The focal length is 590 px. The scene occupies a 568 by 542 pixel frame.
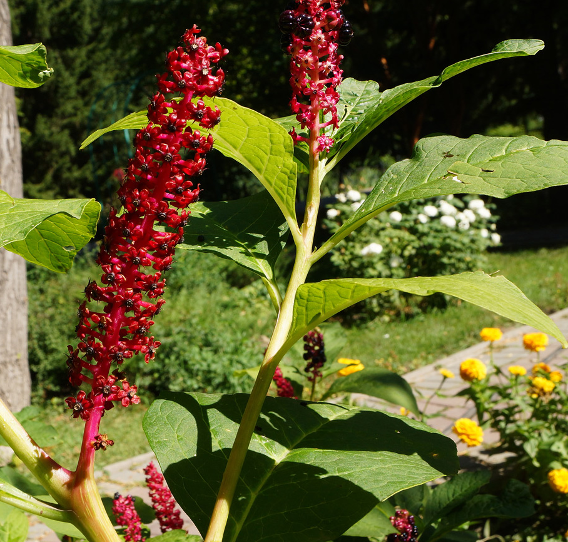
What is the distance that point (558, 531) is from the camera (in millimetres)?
2765

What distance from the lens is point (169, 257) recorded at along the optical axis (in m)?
0.61

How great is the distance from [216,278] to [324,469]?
812cm

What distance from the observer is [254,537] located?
0.71 metres

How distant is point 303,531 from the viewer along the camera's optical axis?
2.34 feet

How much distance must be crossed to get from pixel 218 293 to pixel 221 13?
500 inches

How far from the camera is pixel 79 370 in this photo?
23.5 inches

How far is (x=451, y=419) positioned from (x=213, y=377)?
2.31m

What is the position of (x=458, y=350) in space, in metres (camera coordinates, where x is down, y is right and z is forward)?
(0.91, 2.02, 6.80)

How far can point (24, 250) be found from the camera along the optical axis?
80 cm

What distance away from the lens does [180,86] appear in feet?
2.02

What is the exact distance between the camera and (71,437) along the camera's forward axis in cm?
525

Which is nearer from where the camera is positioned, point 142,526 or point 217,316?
point 142,526

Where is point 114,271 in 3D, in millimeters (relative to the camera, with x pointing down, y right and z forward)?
(0, -172, 593)

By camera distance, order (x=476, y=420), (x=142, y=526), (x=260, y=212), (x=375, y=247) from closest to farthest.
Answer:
(x=260, y=212), (x=142, y=526), (x=476, y=420), (x=375, y=247)

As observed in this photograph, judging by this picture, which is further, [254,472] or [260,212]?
[260,212]

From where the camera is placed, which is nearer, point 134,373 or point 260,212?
point 260,212

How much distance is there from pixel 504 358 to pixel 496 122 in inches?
616

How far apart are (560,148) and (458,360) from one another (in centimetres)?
595

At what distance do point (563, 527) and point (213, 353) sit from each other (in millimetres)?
3931

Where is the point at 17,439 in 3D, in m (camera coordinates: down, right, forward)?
(0.17, -0.27, 0.59)

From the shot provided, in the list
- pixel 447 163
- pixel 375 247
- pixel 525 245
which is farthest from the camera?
pixel 525 245

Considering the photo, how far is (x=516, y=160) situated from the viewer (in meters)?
0.69
